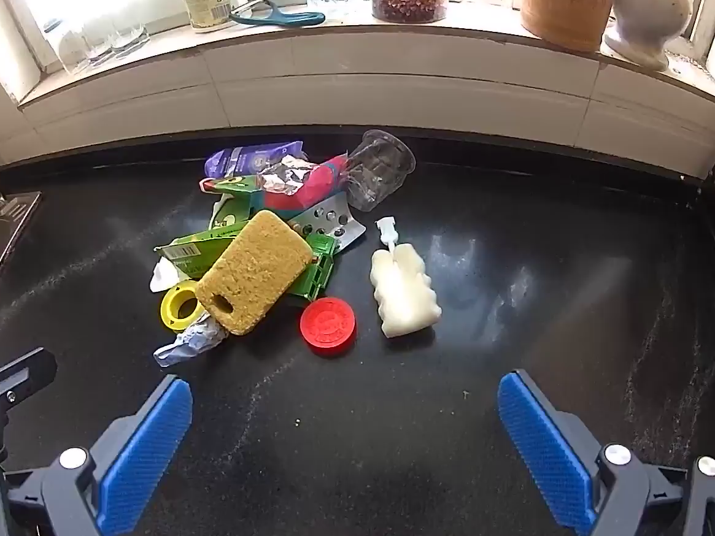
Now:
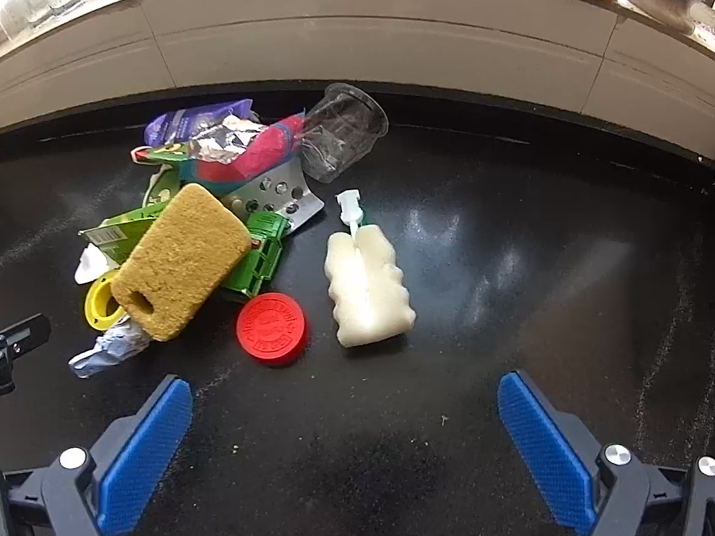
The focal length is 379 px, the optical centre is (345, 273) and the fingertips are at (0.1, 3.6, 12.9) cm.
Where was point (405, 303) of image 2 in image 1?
[434, 302]
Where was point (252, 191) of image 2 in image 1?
[308, 217]
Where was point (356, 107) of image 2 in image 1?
[390, 149]
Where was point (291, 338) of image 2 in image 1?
[345, 331]
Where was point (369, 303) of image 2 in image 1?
[406, 303]
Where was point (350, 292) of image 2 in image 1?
[391, 295]
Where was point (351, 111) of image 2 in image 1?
[386, 153]
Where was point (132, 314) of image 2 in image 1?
[213, 314]
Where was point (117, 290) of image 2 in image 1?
[201, 293]
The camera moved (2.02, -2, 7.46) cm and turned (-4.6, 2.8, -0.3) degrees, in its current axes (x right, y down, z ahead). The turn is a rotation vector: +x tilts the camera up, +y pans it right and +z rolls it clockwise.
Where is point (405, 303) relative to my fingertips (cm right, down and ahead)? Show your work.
Match in image 1: (434, 302)
Lens distortion: small
Without the rotation = (434, 302) rotated by (4.6, -2.8, 0.3) degrees = (414, 272)
Parallax in y = 272 - 303 = -31 px
Pixels from centre = 272 - 273 = -1 px
Depth = (focal length * move down - pixels from centre * move ahead) / parallax = (379 * (-2) - (-1) * 7.46) / (-31) = (-758 - (-7.46)) / (-31) = -750.54 / (-31) = 24.2 cm
Right of the camera = (x - centre x) * depth / focal length = (405 - 345) * 24.2 / 379 = 3.8 cm
Down from the camera = (y - centre y) * depth / focal length = (303 - 273) * 24.2 / 379 = 1.9 cm
From the fingertips = (right, down, depth) - fingertips = (3.8, 1.9, 24.2) - (0.1, 3.6, 12.9) = (3.7, -1.7, 11.3) cm
Between the fingers? no
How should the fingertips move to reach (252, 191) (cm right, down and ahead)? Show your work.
Match in image 1: (308, 217)
Lens distortion: too large to triangulate
Estimated depth: about 29.5 cm
Right of the camera: about -7.5 cm
Down from the camera: about -6.7 cm
From the fingertips = (right, down, depth) - fingertips = (-7.5, -6.7, 29.5) - (0.1, 3.6, 12.9) = (-7.6, -10.3, 16.6) cm
Between the fingers? no
